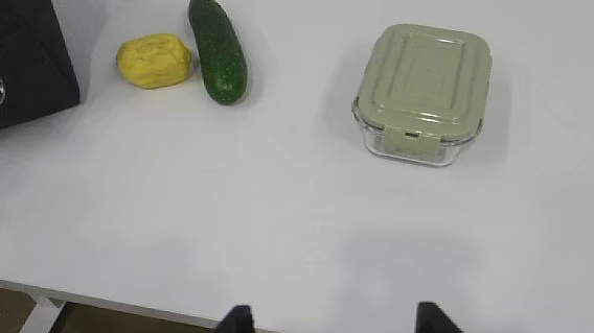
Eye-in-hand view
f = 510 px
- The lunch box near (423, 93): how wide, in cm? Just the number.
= 10.4
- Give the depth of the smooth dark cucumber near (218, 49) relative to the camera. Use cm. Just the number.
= 48.9
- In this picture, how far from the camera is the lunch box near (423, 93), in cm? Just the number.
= 42.2
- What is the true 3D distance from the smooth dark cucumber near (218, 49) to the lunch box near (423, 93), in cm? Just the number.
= 20.4
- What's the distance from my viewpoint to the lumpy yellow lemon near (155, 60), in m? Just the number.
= 0.483
